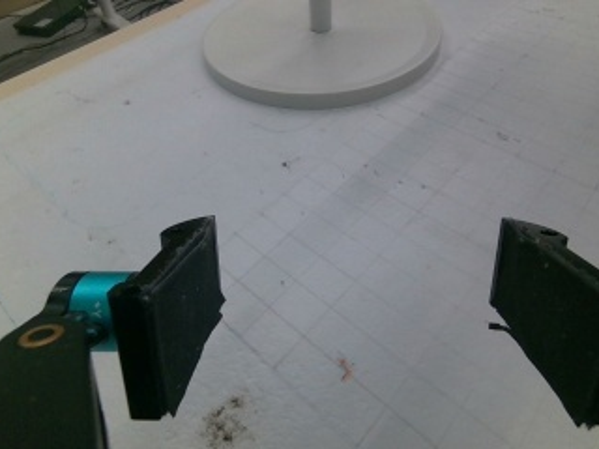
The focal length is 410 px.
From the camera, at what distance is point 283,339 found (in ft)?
0.635

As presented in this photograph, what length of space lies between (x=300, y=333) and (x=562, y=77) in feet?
0.937

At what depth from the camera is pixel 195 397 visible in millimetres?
180

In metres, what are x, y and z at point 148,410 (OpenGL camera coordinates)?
(-0.027, -0.033, -0.073)

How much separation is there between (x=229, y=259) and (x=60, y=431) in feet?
0.583

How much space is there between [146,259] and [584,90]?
32.7 centimetres

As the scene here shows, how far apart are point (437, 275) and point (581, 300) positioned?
13.8cm

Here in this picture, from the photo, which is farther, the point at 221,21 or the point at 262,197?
the point at 221,21

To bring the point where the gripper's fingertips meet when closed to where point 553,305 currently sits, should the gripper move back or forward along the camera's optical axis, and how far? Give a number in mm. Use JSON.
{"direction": "back", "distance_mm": 35}

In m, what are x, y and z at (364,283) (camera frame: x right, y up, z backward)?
(0.033, -0.030, -0.208)

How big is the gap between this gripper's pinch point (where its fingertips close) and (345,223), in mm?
122

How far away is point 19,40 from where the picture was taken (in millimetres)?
1865

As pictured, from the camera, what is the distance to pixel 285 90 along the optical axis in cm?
30.5

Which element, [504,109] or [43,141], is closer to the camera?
[504,109]

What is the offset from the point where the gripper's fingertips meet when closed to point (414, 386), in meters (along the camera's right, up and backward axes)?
(0.036, -0.063, -0.061)

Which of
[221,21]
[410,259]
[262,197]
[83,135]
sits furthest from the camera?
[221,21]

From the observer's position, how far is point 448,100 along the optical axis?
298mm

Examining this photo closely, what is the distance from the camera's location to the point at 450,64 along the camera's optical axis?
329 millimetres

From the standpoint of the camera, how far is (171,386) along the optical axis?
7.6 centimetres

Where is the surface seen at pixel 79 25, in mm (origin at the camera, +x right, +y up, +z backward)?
(-1020, 927, -1919)

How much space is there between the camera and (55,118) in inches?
12.96

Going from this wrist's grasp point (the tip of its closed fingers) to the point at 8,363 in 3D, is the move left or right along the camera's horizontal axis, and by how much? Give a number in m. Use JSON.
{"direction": "left", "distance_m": 0.057}

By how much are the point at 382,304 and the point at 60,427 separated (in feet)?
0.547

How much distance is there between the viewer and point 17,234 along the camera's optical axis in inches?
9.94

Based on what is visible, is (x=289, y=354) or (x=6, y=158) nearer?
(x=289, y=354)

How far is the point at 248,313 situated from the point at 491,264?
128 mm

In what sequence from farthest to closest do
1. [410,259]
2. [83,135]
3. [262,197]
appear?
[83,135] > [262,197] > [410,259]
